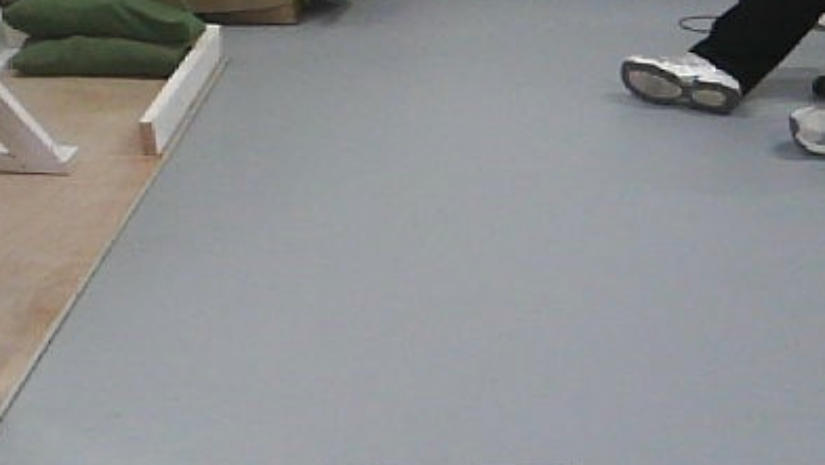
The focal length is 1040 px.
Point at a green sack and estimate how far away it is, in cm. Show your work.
Location: (62, 11)
Opposite edges: (5, 9), (200, 20)
Apparent size = √((200 − 5)² + (20 − 9)²) = 195 px
Physical size ≈ 47.3 cm
Depth = focal length × physical size / apparent size = 1040 × 47.3 / 195 = 252.3 cm
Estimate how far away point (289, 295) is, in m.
1.831
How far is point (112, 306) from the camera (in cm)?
178.7
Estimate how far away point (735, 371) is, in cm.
166.9
